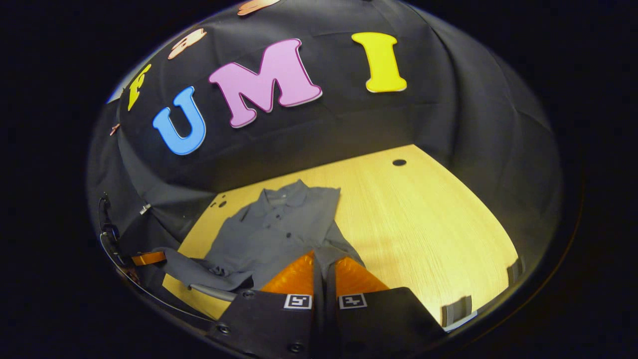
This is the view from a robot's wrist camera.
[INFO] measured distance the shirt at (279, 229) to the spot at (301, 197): 16 cm
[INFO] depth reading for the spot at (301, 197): 51 cm
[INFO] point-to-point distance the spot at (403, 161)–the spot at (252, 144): 59 cm
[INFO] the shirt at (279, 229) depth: 39 cm
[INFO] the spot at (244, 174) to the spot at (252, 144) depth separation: 11 cm
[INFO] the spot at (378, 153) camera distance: 64 cm
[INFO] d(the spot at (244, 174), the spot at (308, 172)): 31 cm
